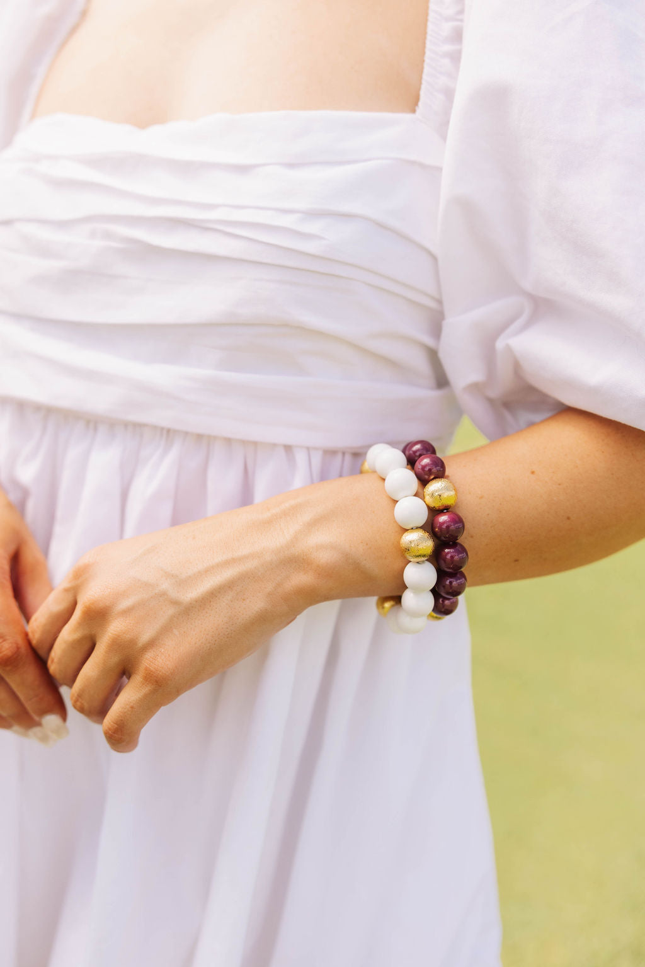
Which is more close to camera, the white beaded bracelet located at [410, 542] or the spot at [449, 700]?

white beaded bracelet located at [410, 542]

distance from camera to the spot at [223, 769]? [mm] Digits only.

482

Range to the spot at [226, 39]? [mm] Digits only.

486

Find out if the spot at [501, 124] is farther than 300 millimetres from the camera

yes

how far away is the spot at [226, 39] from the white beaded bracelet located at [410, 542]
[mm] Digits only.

216

